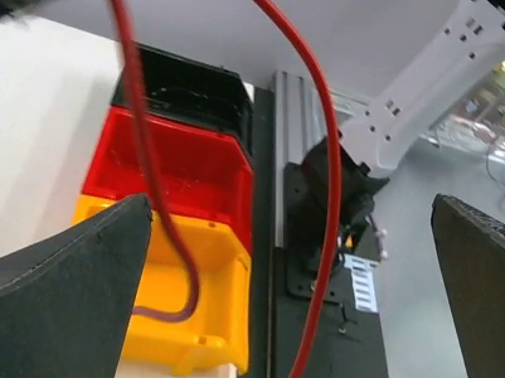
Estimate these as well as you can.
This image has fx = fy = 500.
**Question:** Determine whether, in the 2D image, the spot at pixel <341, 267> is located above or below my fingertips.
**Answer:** The spot at pixel <341, 267> appears below the fingertips in the 2D image.

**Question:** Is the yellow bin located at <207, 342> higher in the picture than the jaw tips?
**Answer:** No.

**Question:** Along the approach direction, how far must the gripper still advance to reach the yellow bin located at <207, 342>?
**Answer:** 5.0 cm or so.

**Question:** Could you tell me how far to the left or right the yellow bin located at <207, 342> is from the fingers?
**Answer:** That's 7.0 cm left.

